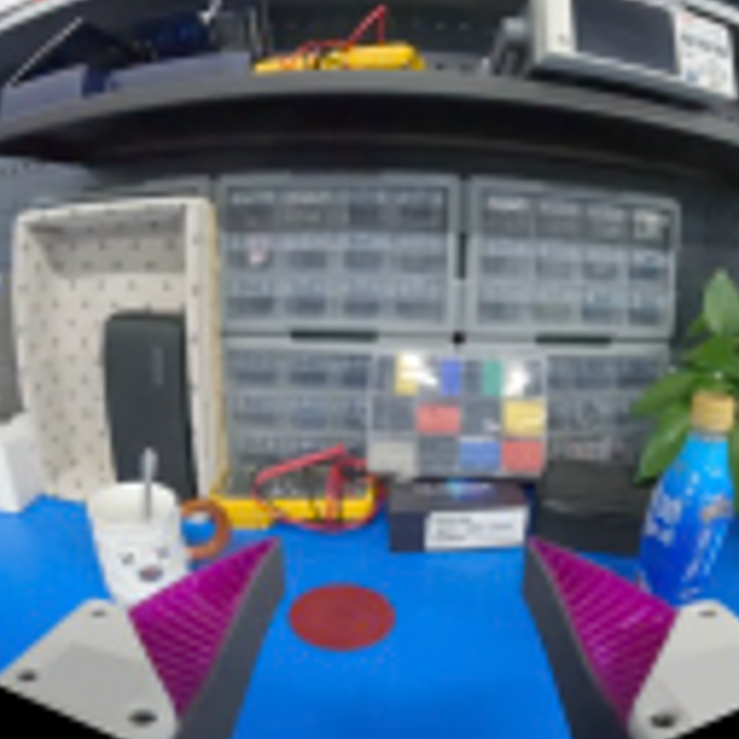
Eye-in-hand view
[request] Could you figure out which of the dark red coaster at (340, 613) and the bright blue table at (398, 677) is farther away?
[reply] The dark red coaster.
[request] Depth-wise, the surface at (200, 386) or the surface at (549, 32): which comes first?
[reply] The surface at (549, 32).
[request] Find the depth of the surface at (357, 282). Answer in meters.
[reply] 0.568 metres.
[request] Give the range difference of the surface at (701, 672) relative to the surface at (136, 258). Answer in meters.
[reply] -0.490 metres.
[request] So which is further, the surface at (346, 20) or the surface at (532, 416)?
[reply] The surface at (346, 20).
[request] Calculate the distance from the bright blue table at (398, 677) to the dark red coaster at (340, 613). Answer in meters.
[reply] 0.086 metres.
